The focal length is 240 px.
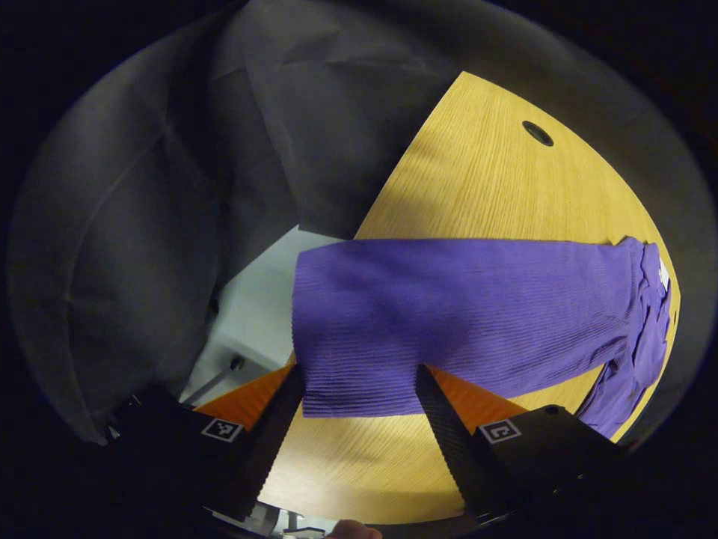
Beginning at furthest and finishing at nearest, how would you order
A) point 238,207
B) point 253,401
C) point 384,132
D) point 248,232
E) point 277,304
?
point 277,304
point 248,232
point 238,207
point 384,132
point 253,401

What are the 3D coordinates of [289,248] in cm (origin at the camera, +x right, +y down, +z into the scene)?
(-26.0, -8.7, 86.1)

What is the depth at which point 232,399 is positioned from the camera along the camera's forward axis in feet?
0.289

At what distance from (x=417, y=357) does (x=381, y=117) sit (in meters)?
0.561

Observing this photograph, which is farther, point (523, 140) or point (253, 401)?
point (523, 140)

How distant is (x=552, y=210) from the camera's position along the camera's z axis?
0.183 metres

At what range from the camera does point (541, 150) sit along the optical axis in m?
0.206

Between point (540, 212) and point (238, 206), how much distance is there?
669mm

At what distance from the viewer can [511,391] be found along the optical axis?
5.33 inches

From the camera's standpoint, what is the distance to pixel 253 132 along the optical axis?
43.3 cm

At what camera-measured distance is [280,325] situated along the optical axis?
785mm

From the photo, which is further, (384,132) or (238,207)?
(238,207)

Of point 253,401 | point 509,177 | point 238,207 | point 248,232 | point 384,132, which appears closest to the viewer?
point 253,401

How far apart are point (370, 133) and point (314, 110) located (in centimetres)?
15.3

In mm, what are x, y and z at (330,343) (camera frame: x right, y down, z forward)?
(-17, 52, 140)

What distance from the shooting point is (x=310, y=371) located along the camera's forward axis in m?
0.136

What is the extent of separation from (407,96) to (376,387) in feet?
1.930

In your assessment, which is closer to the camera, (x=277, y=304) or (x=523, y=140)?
(x=523, y=140)

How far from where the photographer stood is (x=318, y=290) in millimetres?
149

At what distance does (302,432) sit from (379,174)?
26.11 inches

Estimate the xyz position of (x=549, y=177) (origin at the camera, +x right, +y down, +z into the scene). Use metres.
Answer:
(0.223, -0.124, 0.195)

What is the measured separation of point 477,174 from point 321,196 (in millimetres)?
614

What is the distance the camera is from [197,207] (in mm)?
435
